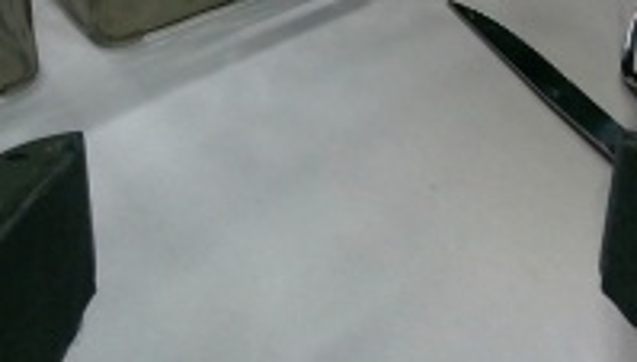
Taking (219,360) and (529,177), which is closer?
(219,360)

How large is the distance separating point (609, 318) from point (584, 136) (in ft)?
0.221

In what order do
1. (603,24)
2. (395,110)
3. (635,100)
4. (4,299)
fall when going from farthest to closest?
1. (603,24)
2. (635,100)
3. (395,110)
4. (4,299)

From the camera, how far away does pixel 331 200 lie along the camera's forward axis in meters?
0.190

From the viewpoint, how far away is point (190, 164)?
0.190 meters

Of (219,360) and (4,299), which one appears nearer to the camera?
(4,299)

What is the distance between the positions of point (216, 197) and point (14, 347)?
11.2 centimetres

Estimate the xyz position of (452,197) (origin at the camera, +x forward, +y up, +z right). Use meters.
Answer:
(0.198, -0.004, 0.038)

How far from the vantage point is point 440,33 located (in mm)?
250

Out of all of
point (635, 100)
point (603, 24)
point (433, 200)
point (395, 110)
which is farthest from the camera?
point (603, 24)

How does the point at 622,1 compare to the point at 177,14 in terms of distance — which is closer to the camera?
the point at 177,14

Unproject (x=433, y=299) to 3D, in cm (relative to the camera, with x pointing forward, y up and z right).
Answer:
(17.4, -2.9, 2.8)

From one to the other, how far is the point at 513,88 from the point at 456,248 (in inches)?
3.01

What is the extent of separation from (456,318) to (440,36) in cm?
11.6

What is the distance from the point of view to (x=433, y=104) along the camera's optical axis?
223 mm

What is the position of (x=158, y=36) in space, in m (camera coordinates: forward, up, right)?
(0.223, 0.048, -0.053)

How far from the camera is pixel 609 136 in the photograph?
22.3 cm

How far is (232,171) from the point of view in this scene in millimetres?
191

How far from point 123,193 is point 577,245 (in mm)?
123

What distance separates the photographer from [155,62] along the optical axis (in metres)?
0.215

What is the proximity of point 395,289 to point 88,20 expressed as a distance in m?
0.125

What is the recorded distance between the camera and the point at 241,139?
20.0 cm

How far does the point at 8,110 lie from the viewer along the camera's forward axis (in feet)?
0.630
